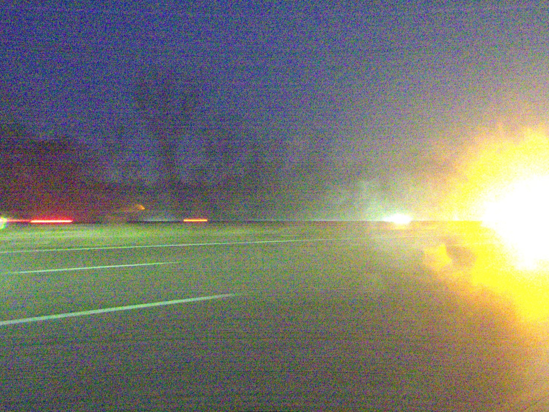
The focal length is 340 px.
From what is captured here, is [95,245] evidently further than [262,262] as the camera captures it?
Yes

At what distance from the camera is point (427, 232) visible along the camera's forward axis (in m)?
20.8

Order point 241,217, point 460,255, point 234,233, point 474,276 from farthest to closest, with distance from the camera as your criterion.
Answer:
point 241,217, point 234,233, point 460,255, point 474,276

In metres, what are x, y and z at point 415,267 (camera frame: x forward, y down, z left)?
(8.56, 1.50, -3.54)

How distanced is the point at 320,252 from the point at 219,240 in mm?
5001

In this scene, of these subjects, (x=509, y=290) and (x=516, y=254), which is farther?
(x=516, y=254)

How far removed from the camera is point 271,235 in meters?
16.0

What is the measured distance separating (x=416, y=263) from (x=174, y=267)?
635 centimetres

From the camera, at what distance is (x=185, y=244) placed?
12053mm

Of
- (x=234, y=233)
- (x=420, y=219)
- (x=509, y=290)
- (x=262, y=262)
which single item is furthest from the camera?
(x=420, y=219)

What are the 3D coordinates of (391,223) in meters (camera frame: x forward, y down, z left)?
(20.82, 1.03, -7.16)

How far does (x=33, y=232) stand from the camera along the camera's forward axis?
1133 centimetres

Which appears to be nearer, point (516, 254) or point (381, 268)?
point (381, 268)

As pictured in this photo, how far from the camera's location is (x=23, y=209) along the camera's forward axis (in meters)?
18.7

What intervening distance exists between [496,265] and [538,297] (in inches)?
135

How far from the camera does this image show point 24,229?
36.8 feet

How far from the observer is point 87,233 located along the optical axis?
12211 millimetres

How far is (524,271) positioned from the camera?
27.6 feet

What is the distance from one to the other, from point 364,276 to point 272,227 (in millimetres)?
9169

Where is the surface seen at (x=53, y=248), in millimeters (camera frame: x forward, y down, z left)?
(10514, 1277, 6978)

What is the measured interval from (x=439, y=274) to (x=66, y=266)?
8.66 m

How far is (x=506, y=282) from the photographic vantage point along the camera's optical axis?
7.16 metres

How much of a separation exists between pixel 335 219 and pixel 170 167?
2020 inches
